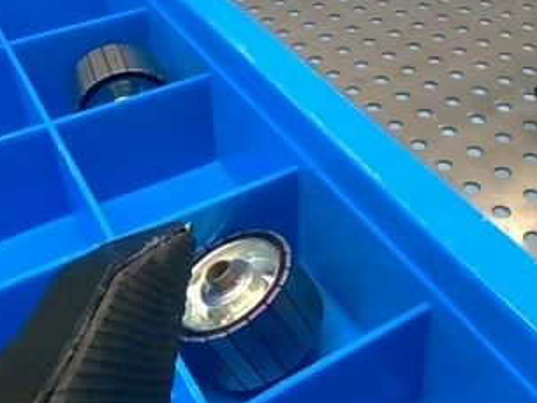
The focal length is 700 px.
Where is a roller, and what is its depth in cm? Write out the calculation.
Pixel: (245, 305)
Edge pixels: (243, 391), (264, 232)
Size in pixels = √((264 - 243)² + (391 - 232)²) = 160 px
Actual size ≈ 3.8 cm
Distance = focal length × actual size / size in pixels = 700 × 3.8 / 160 = 16.6 cm
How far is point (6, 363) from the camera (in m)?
0.068
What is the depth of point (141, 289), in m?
0.085
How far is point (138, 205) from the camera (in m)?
0.223
